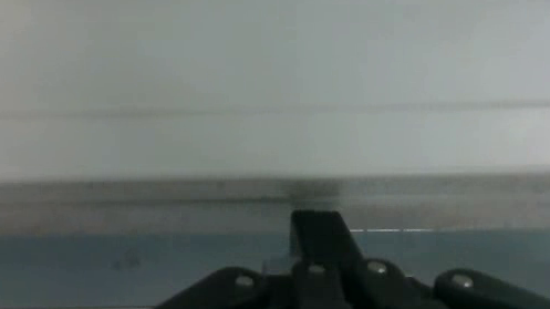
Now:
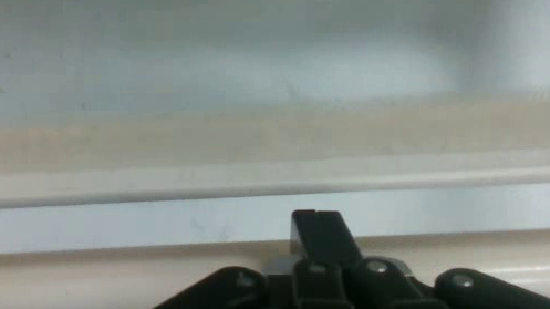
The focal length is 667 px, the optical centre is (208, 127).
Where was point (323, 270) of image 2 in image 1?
on the gripper
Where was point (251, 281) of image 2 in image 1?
on the gripper
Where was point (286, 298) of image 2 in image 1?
on the gripper
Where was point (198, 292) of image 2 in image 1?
on the gripper
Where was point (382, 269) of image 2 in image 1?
on the gripper
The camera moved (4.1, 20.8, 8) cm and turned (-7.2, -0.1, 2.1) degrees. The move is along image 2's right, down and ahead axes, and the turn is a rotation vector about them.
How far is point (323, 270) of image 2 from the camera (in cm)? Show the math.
Same point in image 1: it moves with the camera, so can't triangulate
Estimated depth: about 13.5 cm
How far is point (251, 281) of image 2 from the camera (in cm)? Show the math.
Same point in image 1: it moves with the camera, so can't triangulate
Estimated depth: about 13.2 cm
